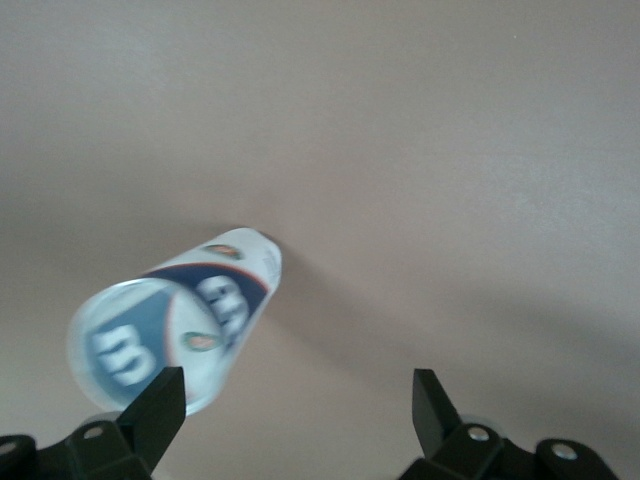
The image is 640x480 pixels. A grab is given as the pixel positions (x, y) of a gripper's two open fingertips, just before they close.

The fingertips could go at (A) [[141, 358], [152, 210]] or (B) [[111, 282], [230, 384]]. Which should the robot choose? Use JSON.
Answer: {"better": "B", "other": "finger_hits_object"}

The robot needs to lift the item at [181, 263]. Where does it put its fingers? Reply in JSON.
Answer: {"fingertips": [[123, 270], [227, 386]]}

